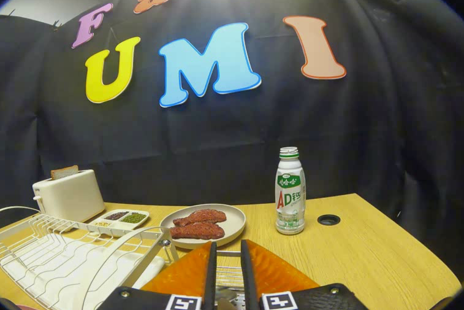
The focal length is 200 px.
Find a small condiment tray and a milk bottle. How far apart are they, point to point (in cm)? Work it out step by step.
Small condiment tray: at (119, 220), depth ~ 48.8 cm
Milk bottle: at (289, 191), depth ~ 36.6 cm
Gap in the image plane ~ 44.0 cm
Depth gap = 48.8 - 36.6 = 12.2 cm
Total distance = sqrt(gap in the image plane**2 + depth gap**2) = sqrt(44.0**2 + 12.2**2) = 45.7 cm
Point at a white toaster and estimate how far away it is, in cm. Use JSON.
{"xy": [69, 195], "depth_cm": 43.3}
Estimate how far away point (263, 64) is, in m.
0.544
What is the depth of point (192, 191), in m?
0.649
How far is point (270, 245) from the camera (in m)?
0.354
